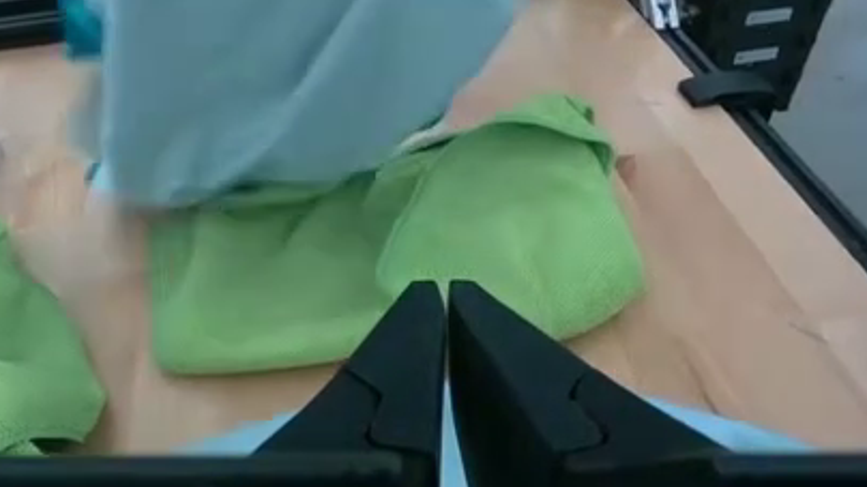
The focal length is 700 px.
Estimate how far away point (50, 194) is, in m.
0.446
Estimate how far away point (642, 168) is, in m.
0.423
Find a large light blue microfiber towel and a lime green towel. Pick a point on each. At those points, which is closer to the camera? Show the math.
Large light blue microfiber towel: at (305, 16), depth ≈ 29.8 cm
Lime green towel: at (286, 262), depth ≈ 37.3 cm
Depths: 29.8 < 37.3
Answer: large light blue microfiber towel
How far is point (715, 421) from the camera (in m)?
0.285
